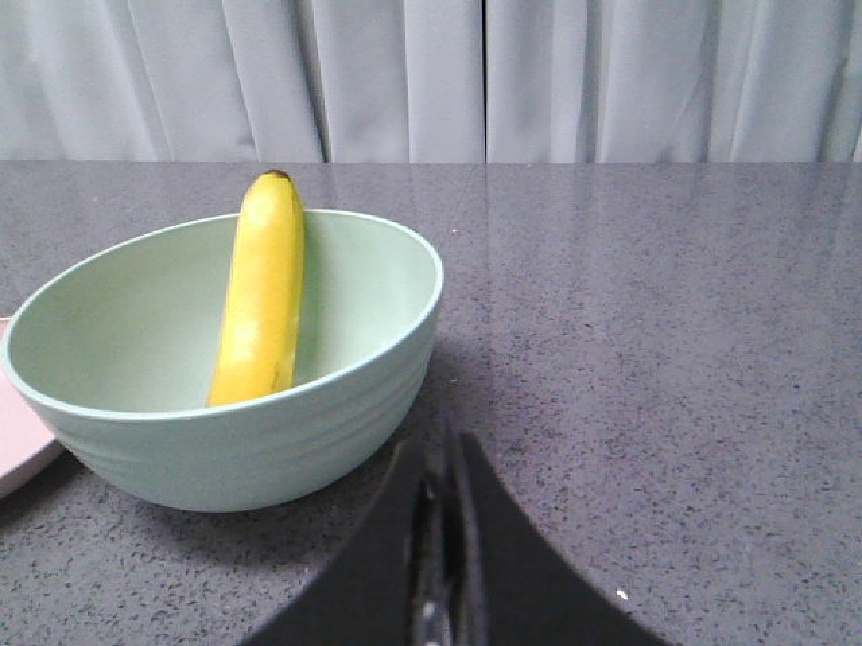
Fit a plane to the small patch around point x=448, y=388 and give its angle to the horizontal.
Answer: ~0°
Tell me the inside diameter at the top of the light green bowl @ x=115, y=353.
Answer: ~19.3 centimetres
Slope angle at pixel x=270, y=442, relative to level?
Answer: ~77°
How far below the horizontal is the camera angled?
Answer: ~31°
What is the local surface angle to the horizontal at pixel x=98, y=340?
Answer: ~71°
